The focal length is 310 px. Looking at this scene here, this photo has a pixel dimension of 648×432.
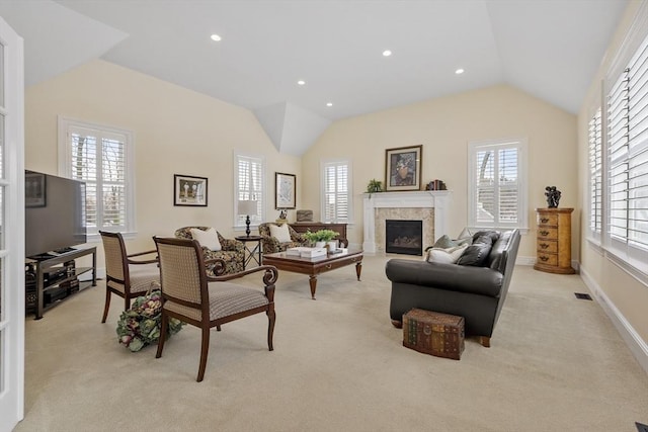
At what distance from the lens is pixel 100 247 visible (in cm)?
495

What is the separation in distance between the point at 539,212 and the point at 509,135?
5.55 feet

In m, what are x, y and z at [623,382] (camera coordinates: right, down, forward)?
(1.91, 1.07, 1.99)

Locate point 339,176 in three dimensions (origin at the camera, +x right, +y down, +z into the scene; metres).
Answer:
(0.42, -1.05, 8.30)

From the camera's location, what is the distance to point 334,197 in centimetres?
838

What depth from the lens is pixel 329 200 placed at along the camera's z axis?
27.7 feet

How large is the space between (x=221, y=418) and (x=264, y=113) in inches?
259

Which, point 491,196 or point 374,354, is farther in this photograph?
point 491,196

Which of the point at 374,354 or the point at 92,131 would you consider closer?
the point at 374,354

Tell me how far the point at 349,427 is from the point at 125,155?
5.40m

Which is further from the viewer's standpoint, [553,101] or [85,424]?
[553,101]

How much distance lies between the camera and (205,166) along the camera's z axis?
20.8ft

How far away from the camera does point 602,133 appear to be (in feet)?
11.5

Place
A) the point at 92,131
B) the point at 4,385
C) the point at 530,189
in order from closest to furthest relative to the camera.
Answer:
the point at 4,385 < the point at 92,131 < the point at 530,189

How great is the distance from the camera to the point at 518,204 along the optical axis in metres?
6.07

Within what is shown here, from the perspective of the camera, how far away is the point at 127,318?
2.49 metres

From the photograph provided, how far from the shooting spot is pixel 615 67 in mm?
3043

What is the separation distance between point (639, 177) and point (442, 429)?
8.09 ft

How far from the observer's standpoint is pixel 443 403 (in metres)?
1.80

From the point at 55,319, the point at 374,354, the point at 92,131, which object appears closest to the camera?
the point at 374,354

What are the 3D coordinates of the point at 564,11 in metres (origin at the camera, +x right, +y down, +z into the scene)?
(2.47, -2.10, 3.20)

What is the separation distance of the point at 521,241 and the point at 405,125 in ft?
11.5

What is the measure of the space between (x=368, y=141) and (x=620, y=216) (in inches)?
215
